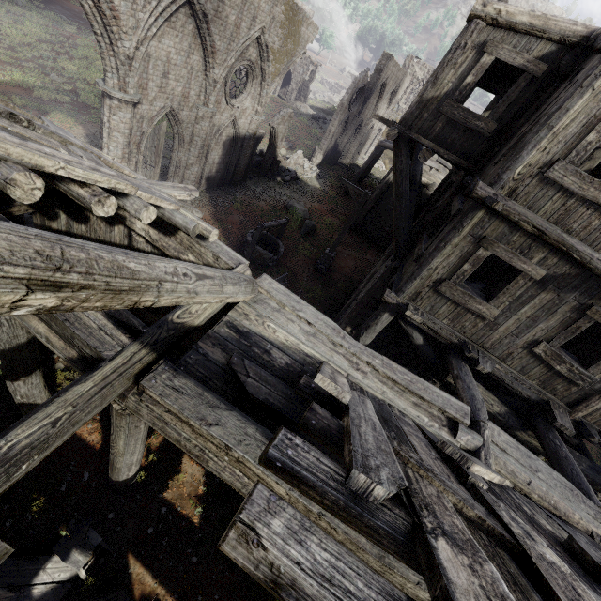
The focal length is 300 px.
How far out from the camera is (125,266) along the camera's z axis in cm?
192

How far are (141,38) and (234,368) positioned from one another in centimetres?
1184

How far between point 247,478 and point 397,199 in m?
7.75

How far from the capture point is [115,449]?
5.02 m

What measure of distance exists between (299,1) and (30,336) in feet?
171

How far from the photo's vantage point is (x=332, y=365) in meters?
4.78

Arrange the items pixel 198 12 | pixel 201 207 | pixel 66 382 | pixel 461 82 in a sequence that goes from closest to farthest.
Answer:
pixel 461 82 < pixel 66 382 < pixel 198 12 < pixel 201 207

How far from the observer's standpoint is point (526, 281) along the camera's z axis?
20.0 ft

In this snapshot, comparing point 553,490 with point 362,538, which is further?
point 553,490

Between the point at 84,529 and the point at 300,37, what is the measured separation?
20889 mm

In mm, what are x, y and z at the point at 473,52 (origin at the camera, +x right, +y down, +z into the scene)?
(3847, -5515, 6672)

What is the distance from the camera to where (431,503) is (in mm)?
1811

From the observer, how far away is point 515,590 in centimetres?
148

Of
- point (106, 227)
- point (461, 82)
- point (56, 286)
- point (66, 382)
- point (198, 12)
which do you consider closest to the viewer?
point (56, 286)

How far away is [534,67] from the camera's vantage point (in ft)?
20.9

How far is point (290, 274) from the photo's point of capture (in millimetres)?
15312

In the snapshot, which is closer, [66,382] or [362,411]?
[362,411]

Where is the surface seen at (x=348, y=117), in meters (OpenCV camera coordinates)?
(4.31, -16.26, 26.75)

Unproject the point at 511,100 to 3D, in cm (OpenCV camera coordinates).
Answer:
(472, -449, 672)

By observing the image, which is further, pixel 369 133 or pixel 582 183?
pixel 369 133

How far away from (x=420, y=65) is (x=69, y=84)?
3403 cm

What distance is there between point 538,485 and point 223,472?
4807 millimetres

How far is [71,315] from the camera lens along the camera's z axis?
3.50 meters
